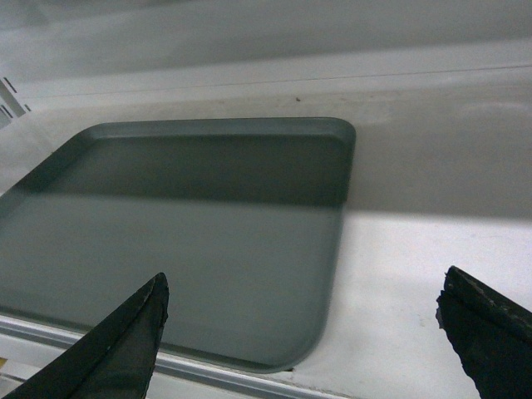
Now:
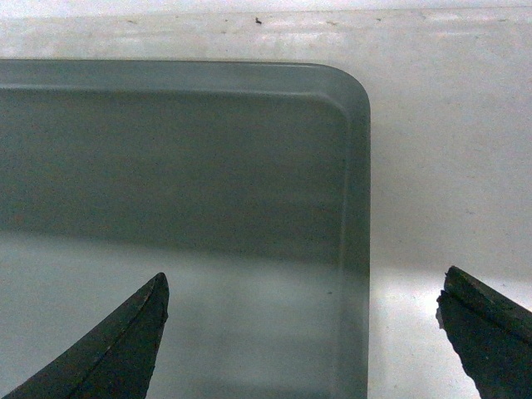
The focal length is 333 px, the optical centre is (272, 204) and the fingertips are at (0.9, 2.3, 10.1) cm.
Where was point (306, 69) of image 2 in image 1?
[324, 120]
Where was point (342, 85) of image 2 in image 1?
[343, 127]
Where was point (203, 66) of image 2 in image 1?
[265, 120]
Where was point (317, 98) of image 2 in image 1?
[328, 135]
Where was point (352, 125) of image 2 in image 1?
[346, 147]
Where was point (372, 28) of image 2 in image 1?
[366, 101]
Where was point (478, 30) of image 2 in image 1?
[430, 100]
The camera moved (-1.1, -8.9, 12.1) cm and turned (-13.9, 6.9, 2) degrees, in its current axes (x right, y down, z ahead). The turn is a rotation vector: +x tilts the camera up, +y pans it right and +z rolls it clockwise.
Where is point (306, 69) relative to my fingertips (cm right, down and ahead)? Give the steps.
In image 1: (324, 120)
Lens distortion: small
Without the rotation = (324, 120) rotated by (13.9, -6.9, -2) degrees = (282, 27)
Disparity in y = 27 - 69 = -42 px
Pixels from centre = 27 - 204 = -177 px
Depth = (focal length · move down - pixels from centre · move ahead) / disparity = (333 · (-8.9) - (-177) · 12.1) / (-42) = (-2963.7 - (-2141.7)) / (-42) = -822 / (-42) = 19.6 cm
Right of the camera = (x - centre x) · depth / focal length = (306 - 272) · 19.6 / 333 = 2.0 cm
Down from the camera = (y - centre y) · depth / focal length = (69 - 204) · 19.6 / 333 = -7.9 cm
Offset = (right, down, depth) - fingertips = (2.0, -7.9, 19.6) - (0.9, 2.3, 10.1) = (1.1, -10.2, 9.5) cm
Would the fingertips close on that exact spot? no
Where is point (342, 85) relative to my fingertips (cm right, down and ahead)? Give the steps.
In image 1: (343, 127)
Lens distortion: small
Without the rotation = (343, 127) rotated by (13.9, -6.9, -2) degrees = (302, 35)
Disparity in y = 35 - 85 = -50 px
Pixels from centre = 35 - 204 = -169 px
Depth = (focal length · move down - pixels from centre · move ahead) / disparity = (333 · (-8.9) - (-169) · 12.1) / (-50) = (-2963.7 - (-2044.9)) / (-50) = -918.8 / (-50) = 18.4 cm
Right of the camera = (x - centre x) · depth / focal length = (342 - 272) · 18.4 / 333 = 3.9 cm
Down from the camera = (y - centre y) · depth / focal length = (85 - 204) · 18.4 / 333 = -6.6 cm
Offset = (right, down, depth) - fingertips = (3.9, -6.6, 18.4) - (0.9, 2.3, 10.1) = (3.0, -8.9, 8.3) cm
Would the fingertips close on that exact spot? no
